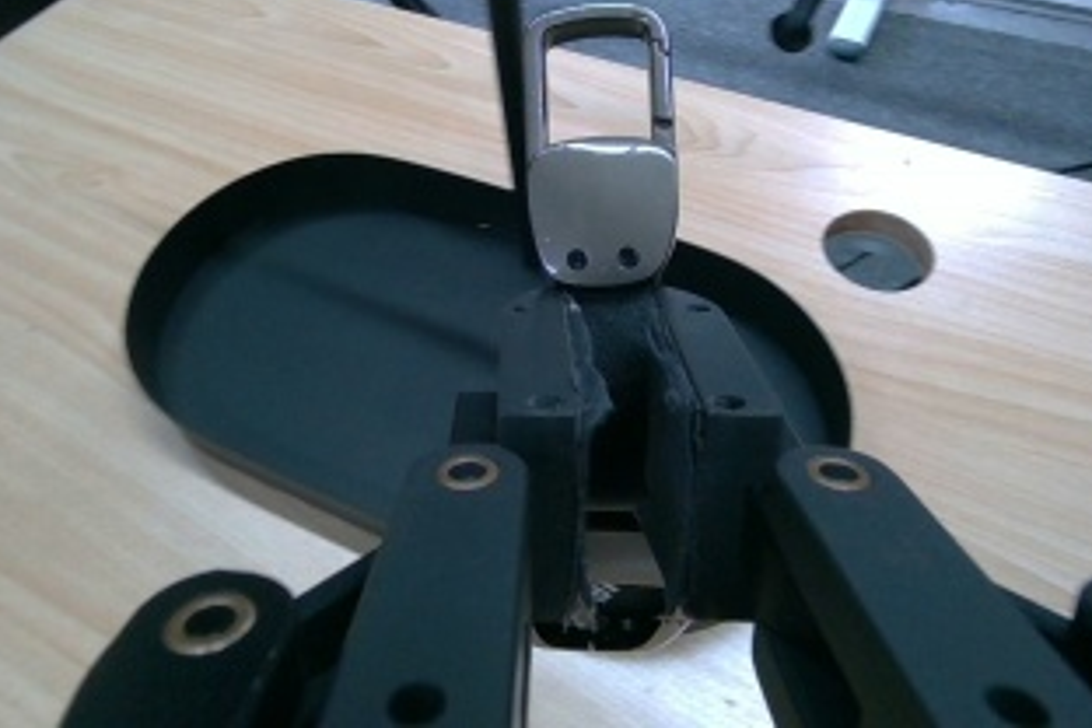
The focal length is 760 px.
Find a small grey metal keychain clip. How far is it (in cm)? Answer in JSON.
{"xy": [600, 176], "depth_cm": 11.4}
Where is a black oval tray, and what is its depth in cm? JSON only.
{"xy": [334, 278], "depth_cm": 35.5}
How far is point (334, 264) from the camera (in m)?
0.360
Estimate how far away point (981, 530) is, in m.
0.271
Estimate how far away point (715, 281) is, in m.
0.321
